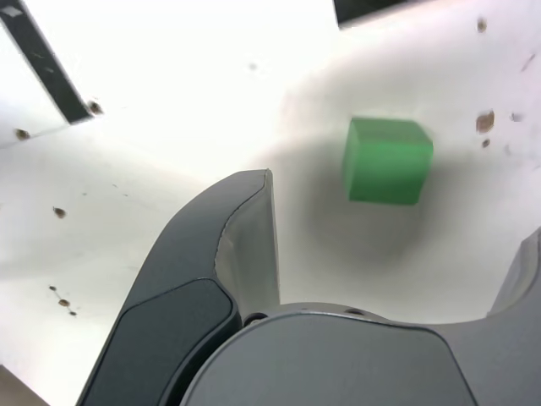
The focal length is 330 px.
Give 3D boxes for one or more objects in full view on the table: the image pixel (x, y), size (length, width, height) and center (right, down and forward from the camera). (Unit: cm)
- green cube: [389, 161]; [4.2, 3.8, 4.2]; [6.6, -2.7, 20.0] cm

